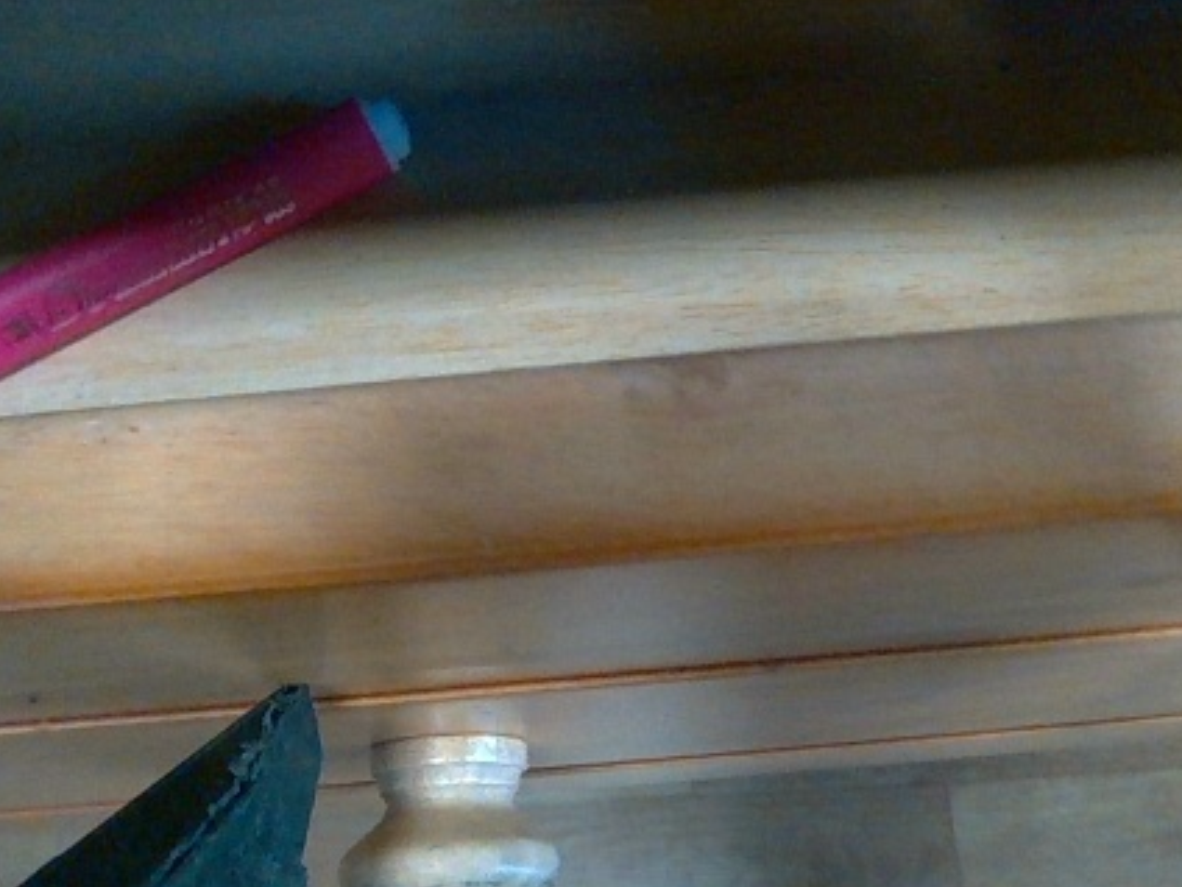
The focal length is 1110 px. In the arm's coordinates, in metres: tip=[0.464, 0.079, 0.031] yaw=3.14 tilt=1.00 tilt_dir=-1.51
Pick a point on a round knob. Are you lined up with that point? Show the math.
Round knob: pixel (453, 829)
Going straight down, the gripper lands at: (752, 705)
Offset right in the picture ≈ -0.030 m
Offset up in the picture ≈ -0.008 m
Picture right, in the arm's axes = (cos(yaw), sin(yaw)) = (cos(3.14), sin(3.14)) = (-1.000, 0.002)
Picture up, in the arm's axes = (-sin(yaw), cos(yaw)) = (-0.002, -1.000)
Move = offset right · picture right + offset up · picture up = -0.030 · (-1.000, 0.002) + (-0.008) · (-0.002, -1.000) = (0.030, 0.008) m
Goal = tip + move = (0.464, 0.079) + (0.030, 0.008) = (0.494, 0.087) m
Distance to move = √(0.030² + 0.008²) = 0.031 m
Lined up (within 0.02 m)? 0.031 ≥ 0.02, so no
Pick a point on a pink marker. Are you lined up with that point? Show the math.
Pink marker: pixel (107, 277)
Going straight down, the gripper lands at: (752, 705)
Offset right in the picture ≈ -0.109 m
Offset up in the picture ≈ 0.087 m
Picture right, in the arm's axes = (cos(yaw), sin(yaw)) = (cos(3.14), sin(3.14)) = (-1.000, 0.002)
Picture up, in the arm's axes = (-sin(yaw), cos(yaw)) = (-0.002, -1.000)
Move = offset right · picture right + offset up · picture up = -0.109 · (-1.000, 0.002) + 0.087 · (-0.002, -1.000) = (0.109, -0.087) m
Goal = tip + move = (0.464, 0.079) + (0.109, -0.087) = (0.573, -0.008) m
Distance to move = √(0.109² + (-0.087)²) = 0.139 m
Lined up (within 0.02 m)? 0.139 ≥ 0.02, so no
